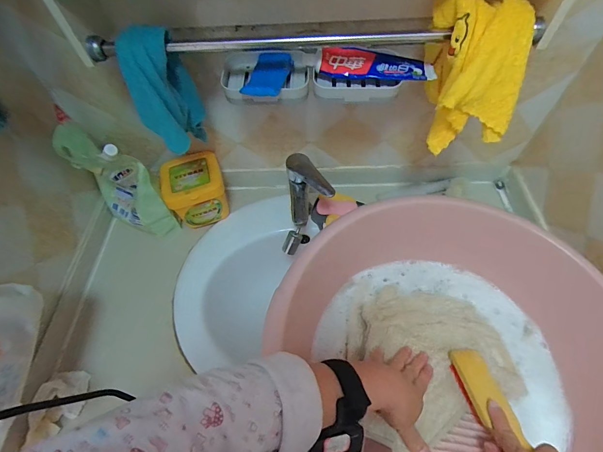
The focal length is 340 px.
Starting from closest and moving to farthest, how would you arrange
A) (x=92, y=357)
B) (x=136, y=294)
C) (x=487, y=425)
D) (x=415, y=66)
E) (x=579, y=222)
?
(x=487, y=425) < (x=415, y=66) < (x=579, y=222) < (x=92, y=357) < (x=136, y=294)

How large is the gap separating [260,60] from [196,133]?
0.560ft

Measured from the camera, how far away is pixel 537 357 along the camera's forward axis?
1.699 feet

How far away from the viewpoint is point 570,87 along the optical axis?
0.566 meters

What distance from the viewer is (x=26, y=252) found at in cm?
62.7

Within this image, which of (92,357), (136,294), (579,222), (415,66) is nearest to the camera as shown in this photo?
(415,66)

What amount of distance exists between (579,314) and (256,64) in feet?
1.975

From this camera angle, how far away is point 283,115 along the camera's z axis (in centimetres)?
64.4

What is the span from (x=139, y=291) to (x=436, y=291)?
1.992 feet

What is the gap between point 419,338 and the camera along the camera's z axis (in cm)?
51.6

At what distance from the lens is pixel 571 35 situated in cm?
51.3

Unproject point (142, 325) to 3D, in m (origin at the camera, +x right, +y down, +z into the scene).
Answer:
(-0.344, 0.215, 0.731)

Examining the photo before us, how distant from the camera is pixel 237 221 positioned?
716 mm

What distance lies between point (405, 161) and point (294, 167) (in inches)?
10.60

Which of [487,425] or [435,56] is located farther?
[435,56]

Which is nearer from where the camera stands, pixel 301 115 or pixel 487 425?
pixel 487 425

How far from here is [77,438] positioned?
199 mm

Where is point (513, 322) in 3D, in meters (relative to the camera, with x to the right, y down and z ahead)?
(0.343, 0.156, 0.545)

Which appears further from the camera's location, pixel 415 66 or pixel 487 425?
pixel 415 66

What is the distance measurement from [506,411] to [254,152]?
1.956ft

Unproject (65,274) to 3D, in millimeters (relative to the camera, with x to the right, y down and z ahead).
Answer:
(-435, 89, 621)

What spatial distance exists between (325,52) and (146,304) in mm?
622

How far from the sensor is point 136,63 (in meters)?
0.431
